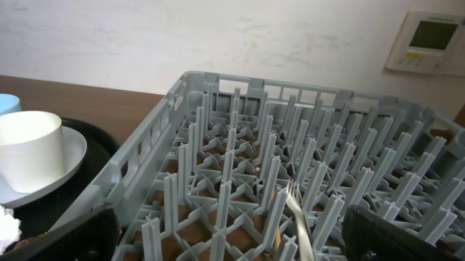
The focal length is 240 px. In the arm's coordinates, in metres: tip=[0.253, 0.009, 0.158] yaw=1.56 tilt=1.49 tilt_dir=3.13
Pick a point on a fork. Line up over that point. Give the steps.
Fork: at (293, 189)
Going straight down, the gripper lands: below the image
Error right in the image ≈ 0.102 m
Error up in the image ≈ 0.186 m
Image right, in the arm's axes = (cos(yaw), sin(yaw)) = (cos(1.56), sin(1.56)) = (0.011, 1.000)
Image up, in the arm's axes = (-sin(yaw), cos(yaw)) = (-1.000, 0.011)
Move = error right · image right + error up · image up = 0.102 · (0.011, 1.000) + 0.186 · (-1.000, 0.011) = (-0.185, 0.104) m
Goal = tip + move = (0.253, 0.009) + (-0.185, 0.104) = (0.068, 0.113) m
Distance to move = √((-0.185)² + 0.104²) = 0.212 m
Lined up before the move (within 0.02 m)? 0.212 ≥ 0.02, so no
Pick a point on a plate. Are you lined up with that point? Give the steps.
Plate: at (13, 199)
Going straight down, the gripper lands: below the image
Error right in the image ≈ -0.246 m
Error up in the image ≈ 0.135 m
Image right, in the arm's axes = (cos(yaw), sin(yaw)) = (cos(1.56), sin(1.56)) = (0.011, 1.000)
Image up, in the arm's axes = (-sin(yaw), cos(yaw)) = (-1.000, 0.011)
Move = error right · image right + error up · image up = -0.246 · (0.011, 1.000) + 0.135 · (-1.000, 0.011) = (-0.138, -0.245) m
Goal = tip + move = (0.253, 0.009) + (-0.138, -0.245) = (0.115, -0.236) m
Distance to move = √((-0.138)² + (-0.245)²) = 0.281 m
Lined up (within 0.02 m)? 0.281 ≥ 0.02, so no
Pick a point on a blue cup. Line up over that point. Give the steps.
Blue cup: at (13, 108)
Going straight down, the gripper lands: below the image
Error right in the image ≈ -0.279 m
Error up in the image ≈ 0.211 m
Image right, in the arm's axes = (cos(yaw), sin(yaw)) = (cos(1.56), sin(1.56)) = (0.011, 1.000)
Image up, in the arm's axes = (-sin(yaw), cos(yaw)) = (-1.000, 0.011)
Move = error right · image right + error up · image up = -0.279 · (0.011, 1.000) + 0.211 · (-1.000, 0.011) = (-0.214, -0.277) m
Goal = tip + move = (0.253, 0.009) + (-0.214, -0.277) = (0.039, -0.268) m
Distance to move = √((-0.214)² + (-0.277)²) = 0.350 m
Lined up before the move (within 0.02 m)? 0.350 ≥ 0.02, so no
